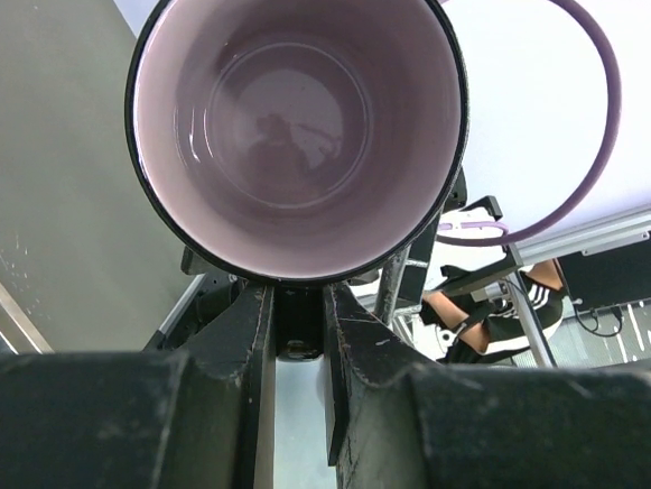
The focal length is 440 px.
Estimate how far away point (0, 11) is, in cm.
46.9
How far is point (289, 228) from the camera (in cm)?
13.8
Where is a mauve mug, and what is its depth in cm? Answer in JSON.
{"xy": [296, 95], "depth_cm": 14.1}
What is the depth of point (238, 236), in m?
0.128
